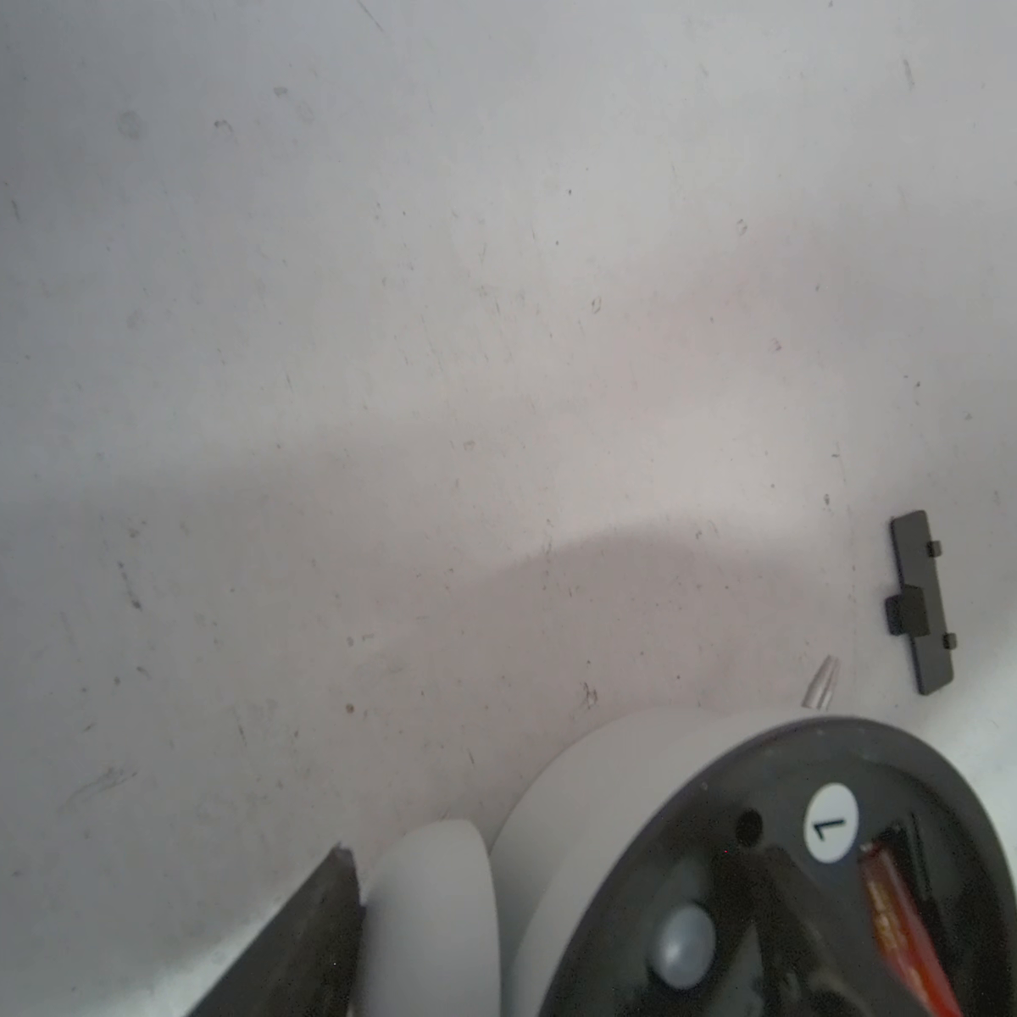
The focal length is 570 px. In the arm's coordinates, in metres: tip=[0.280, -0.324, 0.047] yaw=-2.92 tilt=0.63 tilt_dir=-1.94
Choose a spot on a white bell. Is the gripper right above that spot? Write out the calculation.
White bell: at (438, 917)
Spot straight below the gripper: (506, 850)
Offset right in the image: about -0.013 m
Offset up in the image: about -0.003 m
Image right, in the arm's axes = (cos(yaw), sin(yaw)) = (cos(-2.92), sin(-2.92)) = (-0.976, -0.220)
Image up, in the arm's axes = (-sin(yaw), cos(yaw)) = (0.220, -0.976)
Move = offset right * image right + offset up * image up = -0.013 * (-0.976, -0.220) + (-0.003) * (0.220, -0.976) = (0.012, 0.006) m
Goal = tip + move = (0.280, -0.324) + (0.012, 0.006) = (0.292, -0.318) m
Distance to move = sqrt(0.012^2 + 0.006^2) = 0.013 m
Lined up (within 0.02 m)? 0.013 < 0.02, so yes
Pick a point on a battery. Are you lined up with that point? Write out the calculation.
Battery: at (897, 917)
Spot straight below the gripper: (506, 850)
Offset right in the image: about 0.071 m
Offset up in the image: about -0.017 m
Image right, in the arm's axes = (cos(yaw), sin(yaw)) = (cos(-2.92), sin(-2.92)) = (-0.976, -0.220)
Image up, in the arm's axes = (-sin(yaw), cos(yaw)) = (0.220, -0.976)
Move = offset right * image right + offset up * image up = 0.071 * (-0.976, -0.220) + (-0.017) * (0.220, -0.976) = (-0.073, 0.001) m
Goal = tip + move = (0.280, -0.324) + (-0.073, 0.001) = (0.207, -0.323) m
Distance to move = sqrt((-0.073)^2 + 0.001^2) = 0.073 m
Lined up (within 0.02 m)? 0.073 >= 0.02, so no
